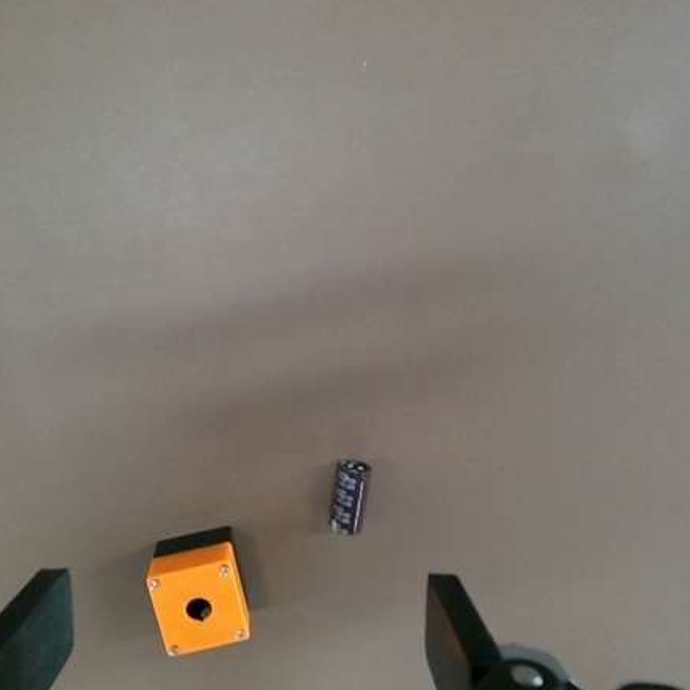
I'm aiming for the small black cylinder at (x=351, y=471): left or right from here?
Right
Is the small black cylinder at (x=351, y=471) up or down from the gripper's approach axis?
Down
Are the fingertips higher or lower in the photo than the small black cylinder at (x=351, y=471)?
Lower
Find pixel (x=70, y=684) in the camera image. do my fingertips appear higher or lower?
Higher
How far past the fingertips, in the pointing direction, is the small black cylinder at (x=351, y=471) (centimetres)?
36.9 centimetres
